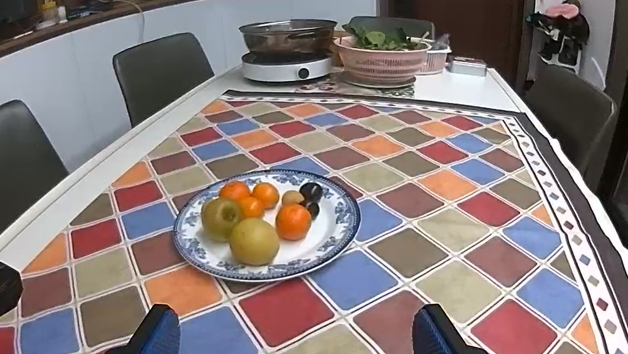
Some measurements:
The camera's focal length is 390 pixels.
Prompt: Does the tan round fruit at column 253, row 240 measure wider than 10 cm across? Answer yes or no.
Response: No

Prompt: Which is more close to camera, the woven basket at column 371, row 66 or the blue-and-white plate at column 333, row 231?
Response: blue-and-white plate

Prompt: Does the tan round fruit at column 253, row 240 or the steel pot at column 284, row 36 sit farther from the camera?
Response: steel pot

